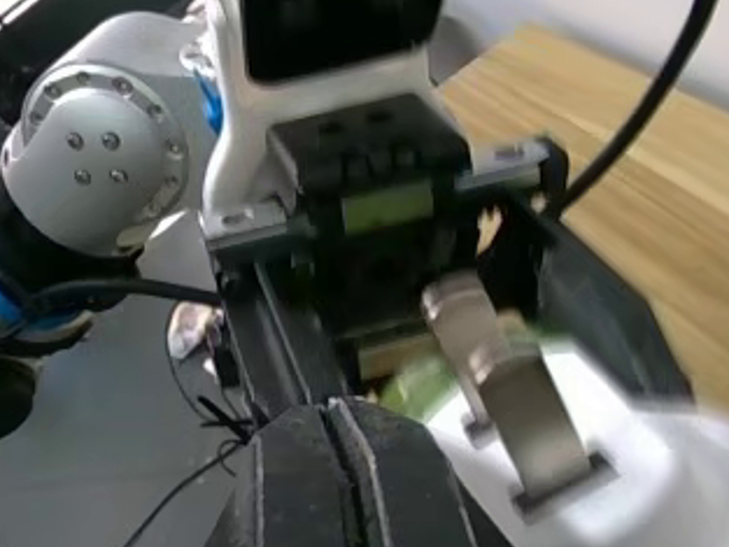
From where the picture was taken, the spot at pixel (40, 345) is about 0.339 metres away.
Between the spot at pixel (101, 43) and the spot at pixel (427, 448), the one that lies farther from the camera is the spot at pixel (101, 43).
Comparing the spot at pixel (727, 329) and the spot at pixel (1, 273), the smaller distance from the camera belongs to the spot at pixel (1, 273).
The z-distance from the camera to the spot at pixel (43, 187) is 0.286 metres.
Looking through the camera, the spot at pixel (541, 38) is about 0.724 metres away.
